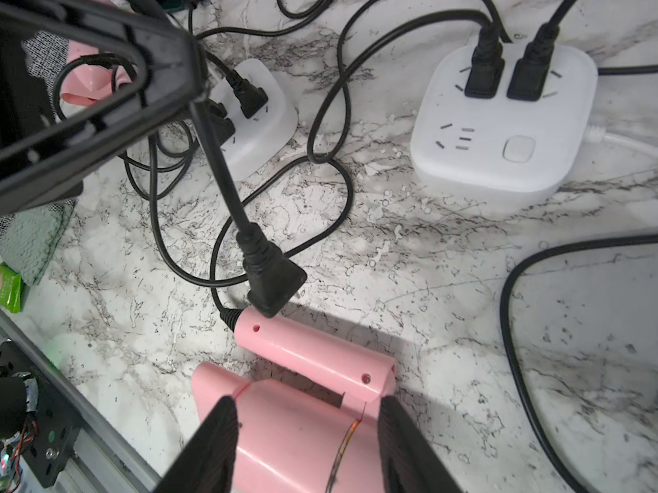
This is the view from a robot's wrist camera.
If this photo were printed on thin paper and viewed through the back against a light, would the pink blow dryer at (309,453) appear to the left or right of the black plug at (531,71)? right
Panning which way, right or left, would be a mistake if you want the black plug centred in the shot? left
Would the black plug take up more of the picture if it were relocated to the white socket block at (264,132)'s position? no
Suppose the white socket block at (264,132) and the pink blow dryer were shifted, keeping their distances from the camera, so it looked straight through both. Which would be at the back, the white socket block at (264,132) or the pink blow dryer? the white socket block
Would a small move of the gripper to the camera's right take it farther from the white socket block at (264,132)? yes
